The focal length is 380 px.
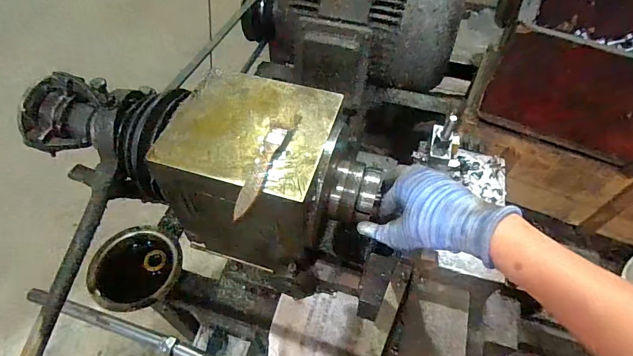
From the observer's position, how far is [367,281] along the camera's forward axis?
46.7cm

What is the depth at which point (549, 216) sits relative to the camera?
681 millimetres

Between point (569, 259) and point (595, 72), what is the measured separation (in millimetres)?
297

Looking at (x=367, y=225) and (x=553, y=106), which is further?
(x=553, y=106)

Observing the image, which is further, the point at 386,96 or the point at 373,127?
the point at 373,127

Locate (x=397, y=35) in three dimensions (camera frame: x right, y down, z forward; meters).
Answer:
(0.129, -0.229, 0.602)

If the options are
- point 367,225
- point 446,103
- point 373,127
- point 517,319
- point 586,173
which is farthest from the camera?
point 373,127

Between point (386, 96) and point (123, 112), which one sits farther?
point (386, 96)

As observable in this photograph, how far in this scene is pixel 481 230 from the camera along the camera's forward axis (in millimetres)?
314

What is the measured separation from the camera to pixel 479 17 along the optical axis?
1086mm

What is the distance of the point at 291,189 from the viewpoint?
35.8 cm

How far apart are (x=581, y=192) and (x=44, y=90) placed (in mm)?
800

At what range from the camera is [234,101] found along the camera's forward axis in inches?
16.81

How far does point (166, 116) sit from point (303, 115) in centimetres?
15.3

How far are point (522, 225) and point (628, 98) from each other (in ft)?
0.99

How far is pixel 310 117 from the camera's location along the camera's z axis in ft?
1.37

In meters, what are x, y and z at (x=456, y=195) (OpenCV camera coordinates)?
(0.125, 0.016, 0.342)

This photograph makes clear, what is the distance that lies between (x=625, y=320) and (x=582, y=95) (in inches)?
13.36

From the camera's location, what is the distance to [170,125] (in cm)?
40.9

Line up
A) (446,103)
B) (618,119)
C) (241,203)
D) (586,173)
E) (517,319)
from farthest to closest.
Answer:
(446,103) → (586,173) → (618,119) → (517,319) → (241,203)

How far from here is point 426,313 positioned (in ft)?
1.43

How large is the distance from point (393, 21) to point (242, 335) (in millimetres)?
556

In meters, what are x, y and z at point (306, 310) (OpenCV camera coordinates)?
(-0.015, 0.196, 0.564)
